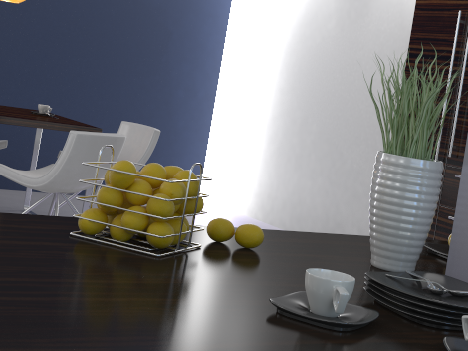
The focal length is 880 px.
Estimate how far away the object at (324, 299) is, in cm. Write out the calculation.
Edges: (270, 298), (371, 321)
Physical size ≈ 16.0 cm
Apparent size = √((371 − 270)² + (321 − 298)²) = 104 px
Distance from the camera = focal length × physical size / apparent size = 880 × 16.0 / 104 = 135.4 cm
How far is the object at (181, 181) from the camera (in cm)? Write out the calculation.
Edges: (189, 169), (189, 196)
Physical size ≈ 5.3 cm
Apparent size = 196 − 169 = 27 px
Distance from the camera = focal length × physical size / apparent size = 880 × 5.3 / 27 = 172.7 cm
